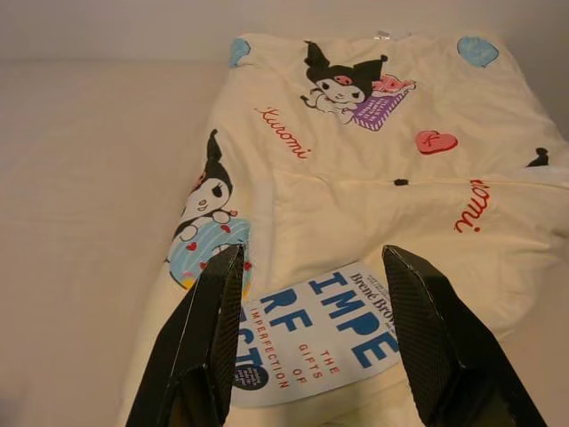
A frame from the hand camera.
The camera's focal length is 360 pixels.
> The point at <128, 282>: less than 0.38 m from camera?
Nope.
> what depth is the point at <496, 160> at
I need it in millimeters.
Close to 606 mm.
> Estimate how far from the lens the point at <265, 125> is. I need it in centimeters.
I'd estimate 66.7 cm.
